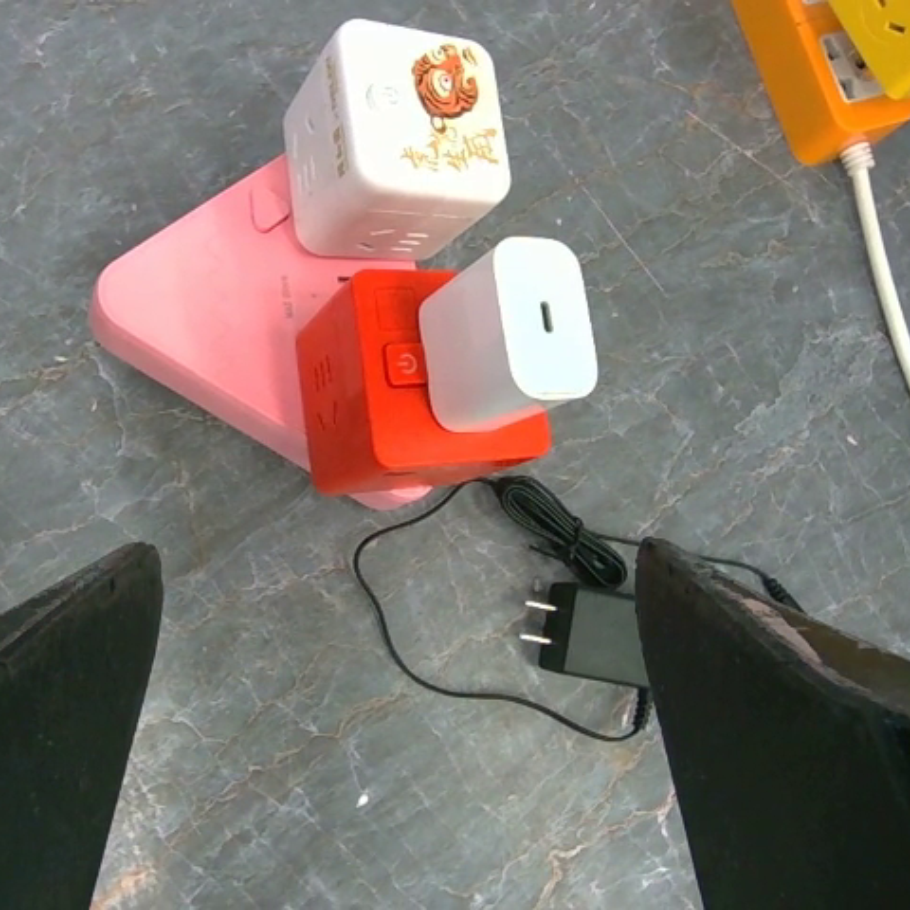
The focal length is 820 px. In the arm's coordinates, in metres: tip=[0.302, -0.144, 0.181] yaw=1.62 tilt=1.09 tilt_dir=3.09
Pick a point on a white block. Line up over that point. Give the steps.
White block: at (395, 118)
Going straight down, the gripper lands at: (311, 591)
Offset right in the picture ≈ 0.014 m
Offset up in the picture ≈ 0.137 m
Picture right, in the arm's axes = (cos(yaw), sin(yaw)) = (cos(1.62), sin(1.62)) = (-0.049, 0.999)
Picture up, in the arm's axes = (-sin(yaw), cos(yaw)) = (-0.999, -0.049)
Move = offset right × picture right + offset up × picture up = 0.014 × (-0.049, 0.999) + 0.137 × (-0.999, -0.049) = (-0.138, 0.007) m
Goal = tip + move = (0.302, -0.144) + (-0.138, 0.007) = (0.164, -0.137) m
Distance to move = √((-0.138)² + 0.007²) = 0.138 m
Lined up already (within 0.02 m)? 0.138 ≥ 0.02, so no
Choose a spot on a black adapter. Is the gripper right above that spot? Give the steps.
Black adapter: at (590, 649)
Going straight down, the gripper lands at: (311, 591)
Offset right in the picture ≈ 0.102 m
Offset up in the picture ≈ -0.022 m
Picture right, in the arm's axes = (cos(yaw), sin(yaw)) = (cos(1.62), sin(1.62)) = (-0.049, 0.999)
Picture up, in the arm's axes = (-sin(yaw), cos(yaw)) = (-0.999, -0.049)
Move = offset right × picture right + offset up × picture up = 0.102 × (-0.049, 0.999) + (-0.022) × (-0.999, -0.049) = (0.017, 0.103) m
Goal = tip + move = (0.302, -0.144) + (0.017, 0.103) = (0.319, -0.041) m
Distance to move = √(0.017² + 0.103²) = 0.104 m
Lined up (within 0.02 m)? 0.104 ≥ 0.02, so no
